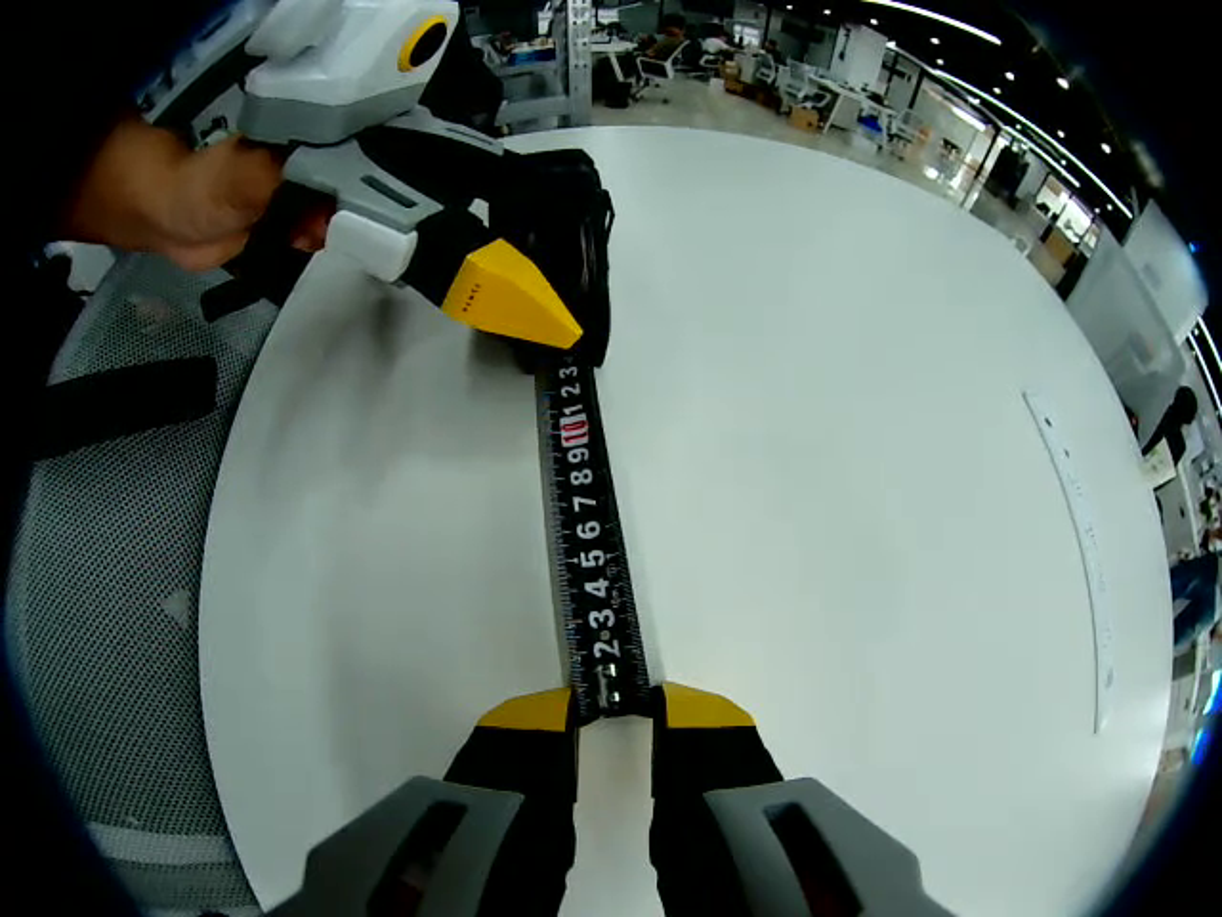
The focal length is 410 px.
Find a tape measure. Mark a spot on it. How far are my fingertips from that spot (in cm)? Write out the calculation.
Where the fingertips would meet: pixel (628, 672), depth ≈ 12.5 cm
Tape measure: pixel (596, 606), depth ≈ 11.5 cm
Forward = object depth − fingertip depth = 11.5 − 12.5 = -1.0 cm
Right of the fingertips ≈ -1.0 cm
Down from the fingertips ≈ -2.7 cm
Distance = √(forward² + right² + down²) = √((-1.0)² + (-1.0)² + (-2.7)²) = 3.0 cm
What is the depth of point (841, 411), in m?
0.168
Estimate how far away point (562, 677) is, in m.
0.126
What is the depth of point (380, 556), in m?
0.141
